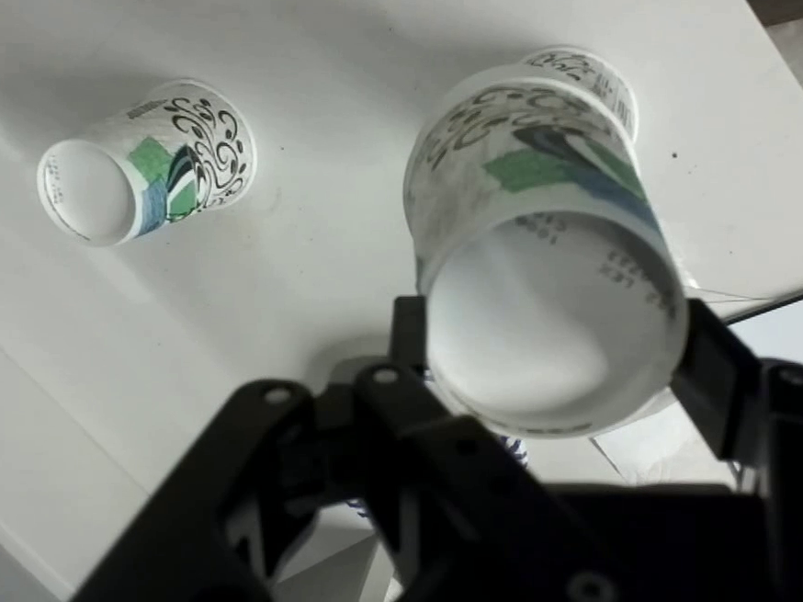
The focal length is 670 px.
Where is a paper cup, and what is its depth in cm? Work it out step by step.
Location: (156, 166)
Edge pixels: (41, 198), (247, 127)
Size in pixels = √((247 - 41)² + (198 - 127)²) = 218 px
Physical size ≈ 12.9 cm
Distance = focal length · physical size / size in pixels = 670 · 12.9 / 218 = 39.6 cm
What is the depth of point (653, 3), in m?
0.367
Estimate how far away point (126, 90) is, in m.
0.450
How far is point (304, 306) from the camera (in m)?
0.489
